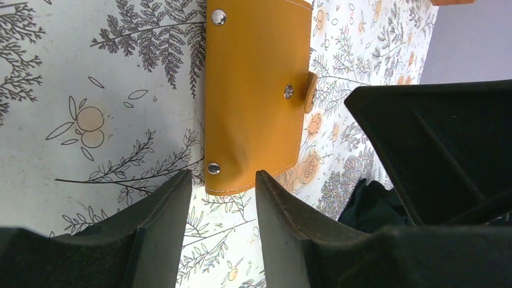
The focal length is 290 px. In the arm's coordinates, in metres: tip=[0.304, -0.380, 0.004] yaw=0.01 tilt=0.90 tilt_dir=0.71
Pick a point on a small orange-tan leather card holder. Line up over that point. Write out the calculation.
Small orange-tan leather card holder: pixel (259, 80)
Spot straight below the gripper: (214, 172)
Error right in the picture ≈ 0.026 m
Error up in the picture ≈ 0.046 m
Picture right, in the arm's axes = (cos(yaw), sin(yaw)) = (cos(0.01), sin(0.01)) = (1.000, 0.010)
Picture up, in the arm's axes = (-sin(yaw), cos(yaw)) = (-0.010, 1.000)
Move = error right × picture right + error up × picture up = 0.026 × (1.000, 0.010) + 0.046 × (-0.010, 1.000) = (0.026, 0.046) m
Target = tip + move = (0.304, -0.380) + (0.026, 0.046) = (0.330, -0.334) m
Distance to move = √(0.026² + 0.046²) = 0.053 m
Already lined up (within 0.02 m)? 0.053 ≥ 0.02, so no
